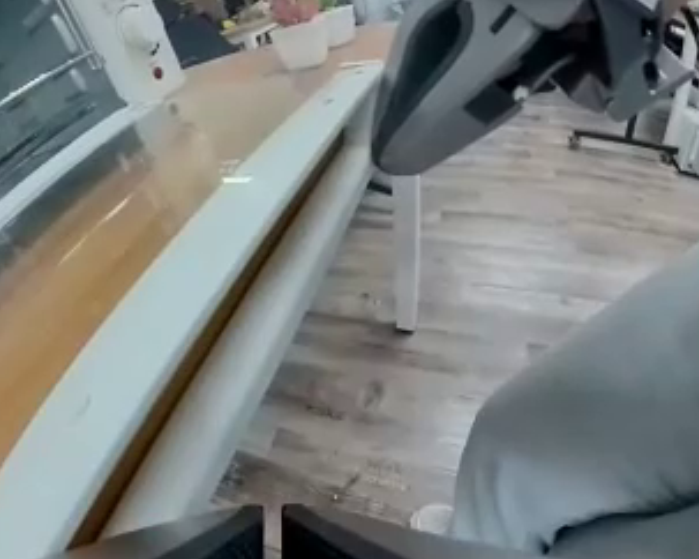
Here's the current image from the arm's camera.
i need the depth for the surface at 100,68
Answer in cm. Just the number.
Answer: 23.9
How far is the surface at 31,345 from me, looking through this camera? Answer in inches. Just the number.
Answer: 3.9
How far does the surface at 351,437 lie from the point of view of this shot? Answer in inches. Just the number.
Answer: 31.4
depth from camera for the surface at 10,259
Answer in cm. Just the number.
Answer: 16.3
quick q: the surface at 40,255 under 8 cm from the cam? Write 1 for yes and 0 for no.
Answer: 0
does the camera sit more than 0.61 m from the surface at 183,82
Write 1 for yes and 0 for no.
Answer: 0
